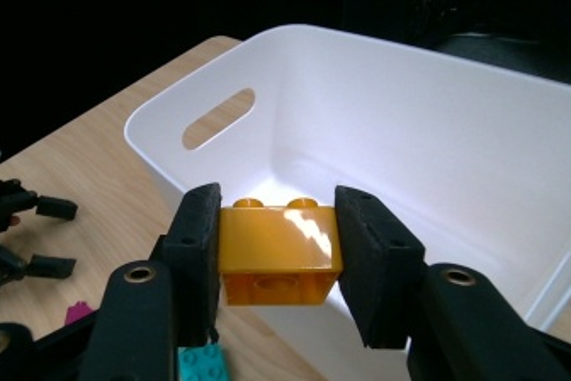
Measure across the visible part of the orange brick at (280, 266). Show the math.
True size ~ 2.7 cm
Edge pixels: (280, 208), (280, 305)
Size in pixels = 305 - 208 = 97 px
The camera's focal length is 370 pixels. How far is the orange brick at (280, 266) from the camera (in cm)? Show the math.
Distance from the camera = focal length * true size / size in pixels = 370 * 2.7 / 97 = 10.3 cm
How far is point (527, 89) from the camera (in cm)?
20.9
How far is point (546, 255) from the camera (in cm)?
24.2
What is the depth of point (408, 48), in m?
0.249
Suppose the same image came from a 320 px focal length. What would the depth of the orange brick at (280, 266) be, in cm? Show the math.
Distance from the camera = focal length * true size / size in pixels = 320 * 2.7 / 97 = 8.9 cm
